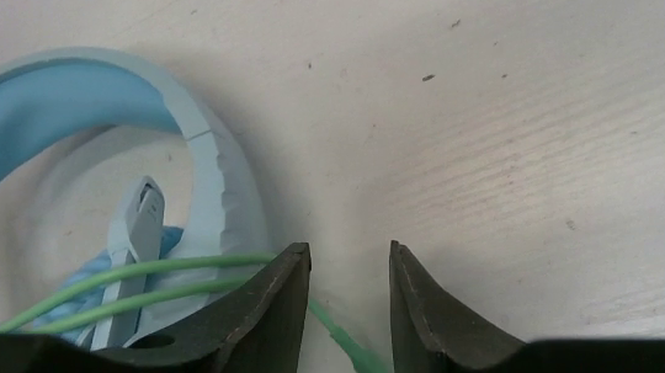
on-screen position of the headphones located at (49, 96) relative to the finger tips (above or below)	Above
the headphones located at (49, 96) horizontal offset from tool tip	Left: 129 mm
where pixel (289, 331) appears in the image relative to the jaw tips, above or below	Below
